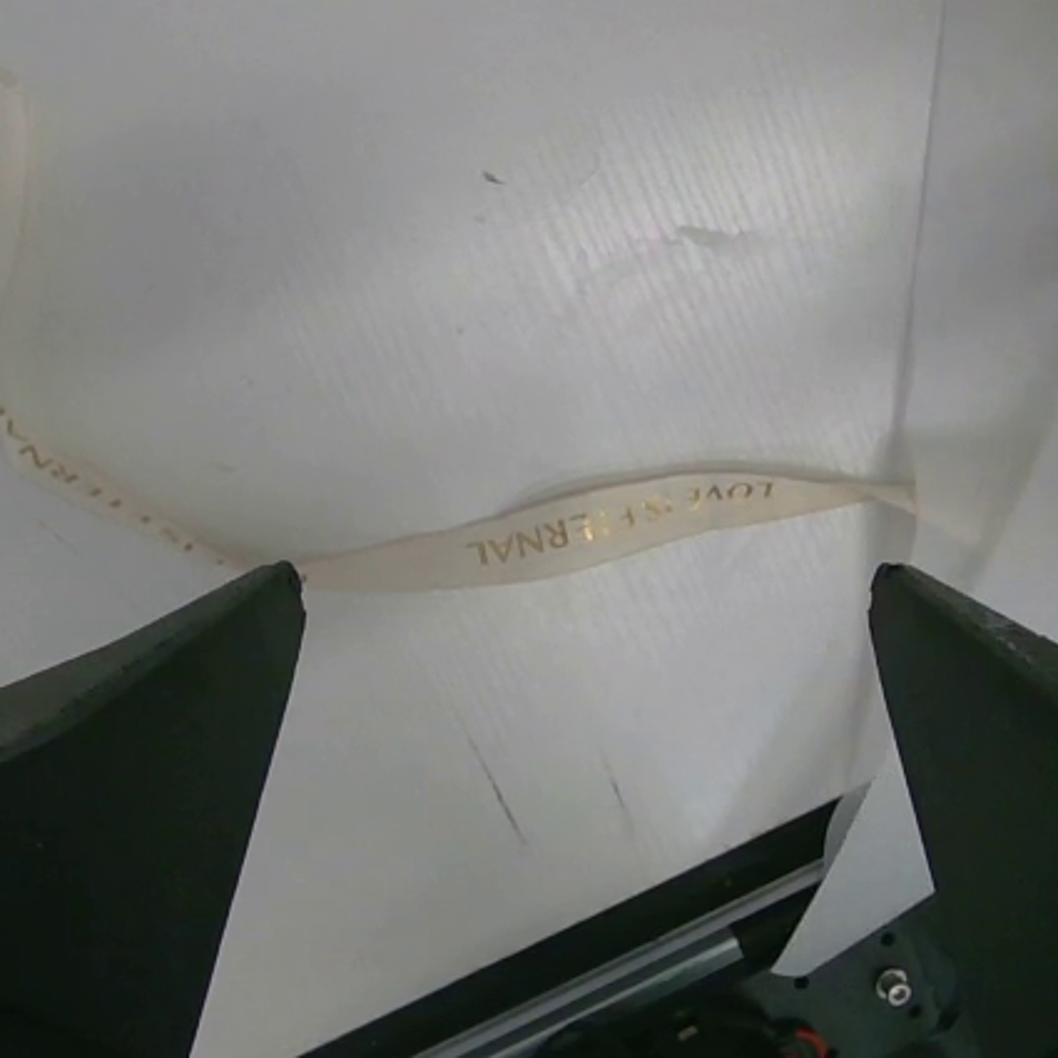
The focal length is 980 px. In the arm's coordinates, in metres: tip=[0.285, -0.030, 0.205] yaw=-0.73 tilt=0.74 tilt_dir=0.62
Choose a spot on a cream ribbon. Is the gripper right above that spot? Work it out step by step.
Cream ribbon: at (573, 533)
Spot straight below the gripper: (481, 435)
Gap right in the picture ≈ 0.032 m
Gap up in the picture ≈ -0.036 m
Picture right, in the arm's axes = (cos(yaw), sin(yaw)) = (cos(-0.73), sin(-0.73)) = (0.745, -0.667)
Picture up, in the arm's axes = (-sin(yaw), cos(yaw)) = (0.667, 0.745)
Move = gap right · picture right + gap up · picture up = 0.032 · (0.745, -0.667) + (-0.036) · (0.667, 0.745) = (0.000, -0.048) m
New position = tip + move = (0.285, -0.030) + (0.000, -0.048) = (0.285, -0.078) m
Length of the move = √(0.000² + (-0.048)²) = 0.048 m
Lined up (within 0.02 m)? 0.048 ≥ 0.02, so no
